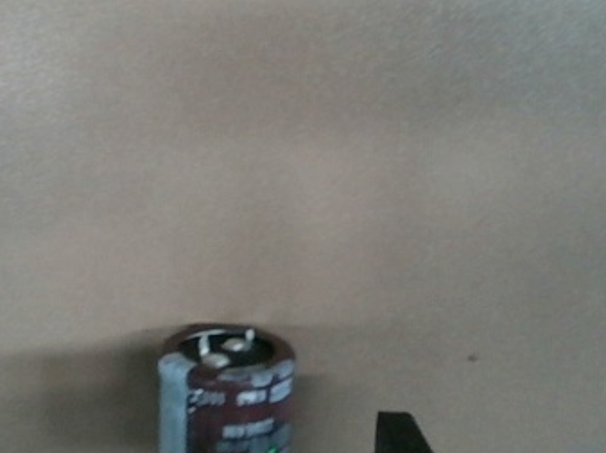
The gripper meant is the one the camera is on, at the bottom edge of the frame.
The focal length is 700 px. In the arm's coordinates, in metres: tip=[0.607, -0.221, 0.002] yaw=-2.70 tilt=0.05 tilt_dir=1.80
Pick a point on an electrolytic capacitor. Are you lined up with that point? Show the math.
Electrolytic capacitor: at (230, 450)
Spot straight below the gripper: (170, 449)
Gap right in the image ≈ 0.014 m
Gap up in the image ≈ 0.012 m
Image right, in the arm's axes = (cos(yaw), sin(yaw)) = (cos(-2.70), sin(-2.70)) = (-0.904, -0.427)
Image up, in the arm's axes = (-sin(yaw), cos(yaw)) = (0.427, -0.904)
Move = gap right * image right + gap up * image up = 0.014 * (-0.904, -0.427) + 0.012 * (0.427, -0.904) = (-0.008, -0.017) m
Target = tip + move = (0.607, -0.221) + (-0.008, -0.017) = (0.599, -0.238) m
Distance to move = sqrt((-0.008)^2 + (-0.017)^2) = 0.019 m
Lined up (within 0.02 m)? 0.019 < 0.02, so yes
